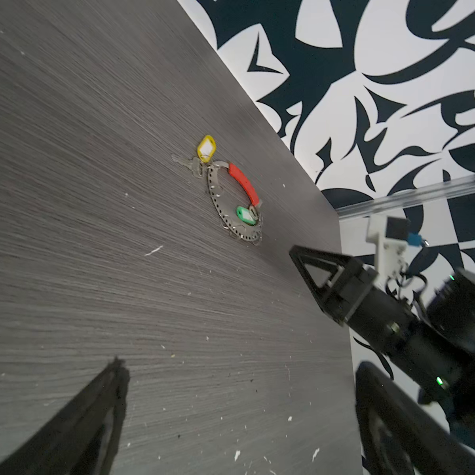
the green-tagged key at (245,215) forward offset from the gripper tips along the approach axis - 31.3 cm
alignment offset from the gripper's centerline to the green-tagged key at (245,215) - 1.6 cm right, 8.0 cm down
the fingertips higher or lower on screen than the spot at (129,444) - higher
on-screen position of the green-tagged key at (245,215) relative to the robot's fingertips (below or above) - above
